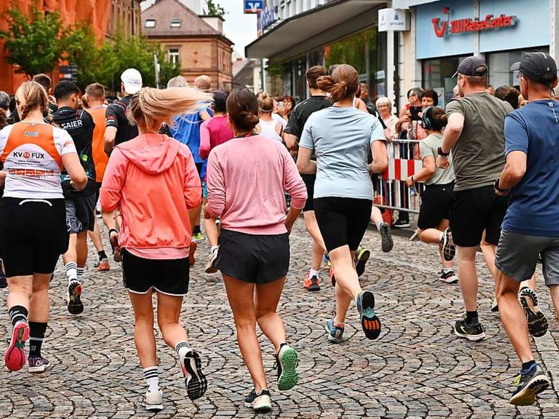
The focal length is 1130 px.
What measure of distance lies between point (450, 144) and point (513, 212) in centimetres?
188

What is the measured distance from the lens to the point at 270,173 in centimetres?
652

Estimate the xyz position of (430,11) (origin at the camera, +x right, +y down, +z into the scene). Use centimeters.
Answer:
(336, -440, 2517)

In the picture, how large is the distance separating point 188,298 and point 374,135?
10.6ft

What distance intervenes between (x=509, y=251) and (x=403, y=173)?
995cm

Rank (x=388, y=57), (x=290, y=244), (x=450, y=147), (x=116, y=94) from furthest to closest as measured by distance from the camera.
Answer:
(x=116, y=94)
(x=388, y=57)
(x=290, y=244)
(x=450, y=147)

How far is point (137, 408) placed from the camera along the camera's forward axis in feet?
21.5

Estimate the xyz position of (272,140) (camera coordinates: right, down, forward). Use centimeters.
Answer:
(-4, -40, 665)

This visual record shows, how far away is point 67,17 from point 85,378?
58280mm

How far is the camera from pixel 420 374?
7.23m

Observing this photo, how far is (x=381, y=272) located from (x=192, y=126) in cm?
327

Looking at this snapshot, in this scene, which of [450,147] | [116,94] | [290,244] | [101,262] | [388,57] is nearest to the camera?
[450,147]

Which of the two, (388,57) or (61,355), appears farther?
(388,57)

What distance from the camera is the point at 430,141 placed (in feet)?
35.1

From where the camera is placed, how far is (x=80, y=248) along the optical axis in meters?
11.1

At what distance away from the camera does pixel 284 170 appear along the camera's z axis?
6.63 m

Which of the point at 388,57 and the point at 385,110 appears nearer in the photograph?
the point at 385,110

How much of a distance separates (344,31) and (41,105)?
85.1 feet

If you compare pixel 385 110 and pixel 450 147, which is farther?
pixel 385 110

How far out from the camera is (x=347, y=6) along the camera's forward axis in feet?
90.7

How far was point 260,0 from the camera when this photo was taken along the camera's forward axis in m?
54.5

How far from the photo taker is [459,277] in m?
8.33

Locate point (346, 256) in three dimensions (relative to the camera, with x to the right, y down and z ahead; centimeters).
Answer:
(48, 34, 810)
